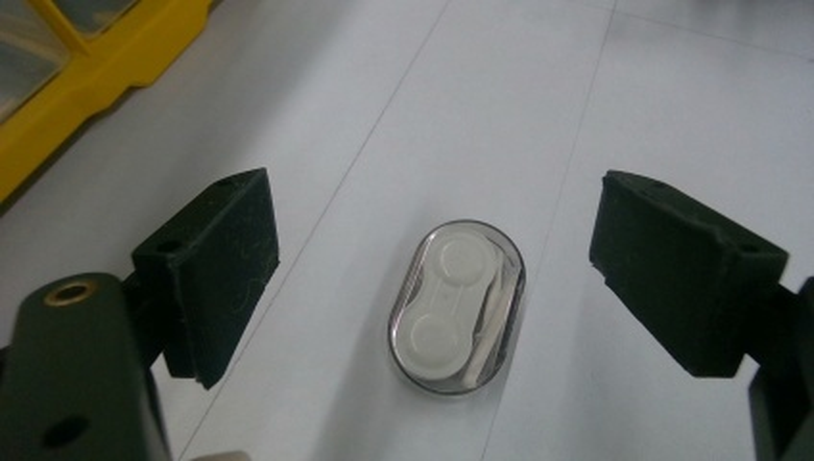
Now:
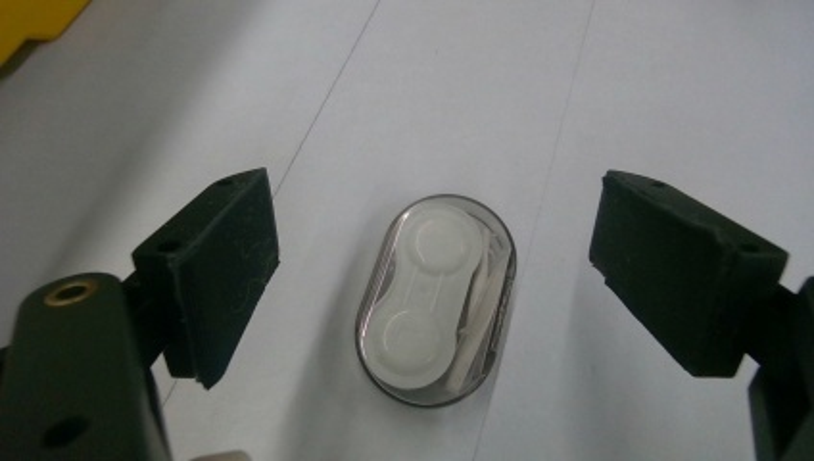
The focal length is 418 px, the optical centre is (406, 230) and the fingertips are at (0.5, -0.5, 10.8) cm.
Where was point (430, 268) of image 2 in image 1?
[452, 280]
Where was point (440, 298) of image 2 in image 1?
[460, 305]
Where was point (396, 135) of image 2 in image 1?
[425, 170]
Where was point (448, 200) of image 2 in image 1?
[468, 225]
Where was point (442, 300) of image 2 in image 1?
[461, 307]
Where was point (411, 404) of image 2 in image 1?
[434, 391]
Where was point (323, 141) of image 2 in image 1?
[363, 174]
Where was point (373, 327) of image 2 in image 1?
[403, 326]
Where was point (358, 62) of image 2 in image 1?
[394, 110]
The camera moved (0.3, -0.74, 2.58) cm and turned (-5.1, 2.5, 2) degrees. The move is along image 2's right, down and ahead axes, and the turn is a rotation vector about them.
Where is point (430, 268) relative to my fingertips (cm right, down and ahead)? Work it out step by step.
Same point in image 1: (452, 280)
Lens distortion: small
Without the rotation = (452, 280) rotated by (5.1, -2.5, -2) degrees = (434, 241)
Parallax in y = 241 − 268 = -27 px
Pixels from centre = 241 − 230 = 11 px
Depth = (focal length × move down − pixels from centre × move ahead) ÷ parallax = (418 × (-0.74) − 11 × 2.58) ÷ (-27) = (-309.32 − 28.38) ÷ (-27) = -337.7 ÷ (-27) = 12.5 cm
Right of the camera = (x − centre x) × depth ÷ focal length = (430 − 406) × 12.5 ÷ 418 = 0.7 cm
Down from the camera = (y − centre y) × depth ÷ focal length = (268 − 230) × 12.5 ÷ 418 = 1.1 cm
Offset = (right, down, depth) − fingertips = (0.7, 1.1, 12.5) − (0.5, -0.5, 10.8) = (0.2, 1.6, 1.7) cm
If I closed now, would that point be between the fingertips? no
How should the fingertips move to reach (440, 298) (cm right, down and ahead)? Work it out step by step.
Same point in image 1: (460, 305)
Lens distortion: small
Without the rotation = (460, 305) rotated by (5.1, -2.5, -2) degrees = (443, 265)
Parallax in y = 265 − 298 = -33 px
Pixels from centre = 265 − 230 = 35 px
Depth = (focal length × move down − pixels from centre × move ahead) ÷ parallax = (418 × (-0.74) − 35 × 2.58) ÷ (-33) = (-309.32 − 90.3) ÷ (-33) = -399.62 ÷ (-33) = 12.1 cm
Right of the camera = (x − centre x) × depth ÷ focal length = (440 − 406) × 12.1 ÷ 418 = 1.0 cm
Down from the camera = (y − centre y) × depth ÷ focal length = (298 − 230) × 12.1 ÷ 418 = 2.0 cm
Offset = (right, down, depth) − fingertips = (1.0, 2.0, 12.1) − (0.5, -0.5, 10.8) = (0.5, 2.5, 1.3) cm
If I closed now, would that point be between the fingertips? no
